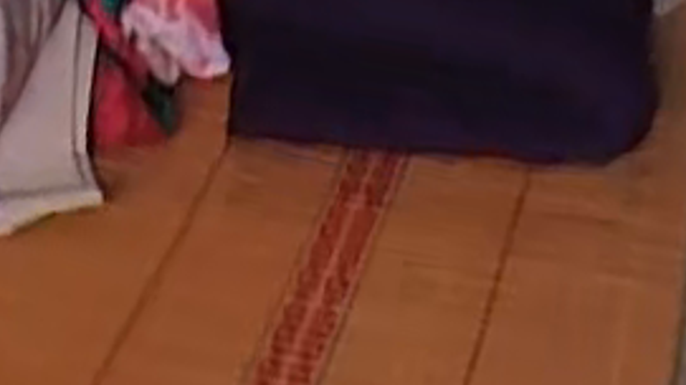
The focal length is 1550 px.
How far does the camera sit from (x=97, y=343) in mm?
694

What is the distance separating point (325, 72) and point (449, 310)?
15.2 centimetres

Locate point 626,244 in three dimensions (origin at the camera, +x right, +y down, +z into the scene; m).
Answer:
(0.136, 0.025, 0.770)

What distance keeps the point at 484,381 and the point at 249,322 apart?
0.120m

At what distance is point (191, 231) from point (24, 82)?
0.368ft

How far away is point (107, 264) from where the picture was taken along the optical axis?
2.427 ft

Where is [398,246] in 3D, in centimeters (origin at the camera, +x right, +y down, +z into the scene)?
(2.6, 2.6, 75.2)

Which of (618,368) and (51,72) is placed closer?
(618,368)

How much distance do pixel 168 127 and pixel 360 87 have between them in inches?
4.53

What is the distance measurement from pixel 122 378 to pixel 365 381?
108 millimetres

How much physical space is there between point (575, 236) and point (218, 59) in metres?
0.214

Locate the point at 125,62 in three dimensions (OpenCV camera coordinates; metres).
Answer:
(-0.114, -0.068, 0.806)

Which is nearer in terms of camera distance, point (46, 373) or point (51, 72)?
point (46, 373)

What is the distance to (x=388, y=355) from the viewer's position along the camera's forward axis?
2.335ft

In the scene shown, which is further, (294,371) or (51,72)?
(51,72)

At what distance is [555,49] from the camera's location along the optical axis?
2.651 ft

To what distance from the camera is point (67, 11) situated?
2.665ft

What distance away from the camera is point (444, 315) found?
73.4cm

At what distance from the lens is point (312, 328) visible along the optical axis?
71.4cm

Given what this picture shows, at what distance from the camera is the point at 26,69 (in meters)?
0.769

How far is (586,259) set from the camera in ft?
2.495
